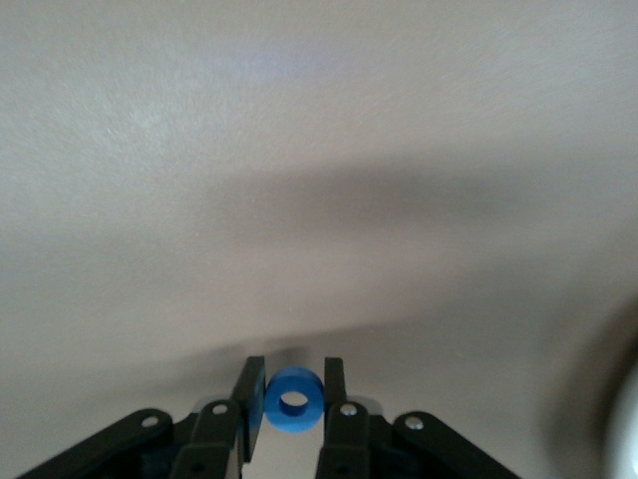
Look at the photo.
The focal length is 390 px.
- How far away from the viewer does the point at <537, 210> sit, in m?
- Approximately 0.170 m.
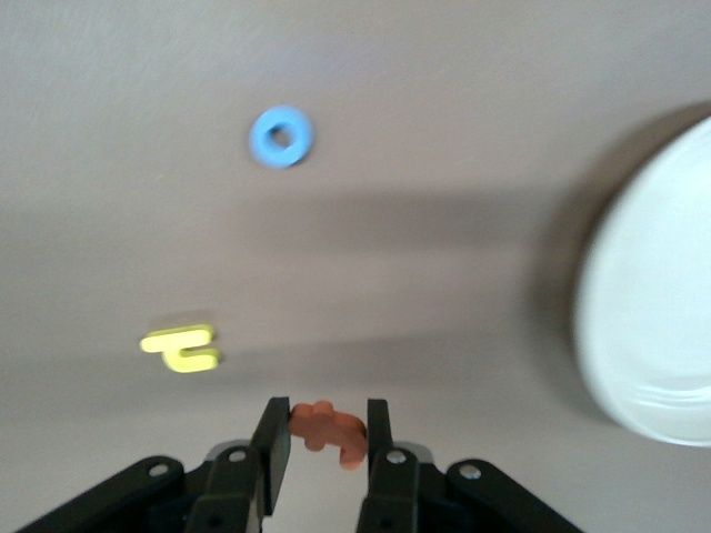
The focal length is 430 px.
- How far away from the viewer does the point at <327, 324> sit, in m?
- Approximately 0.230 m.
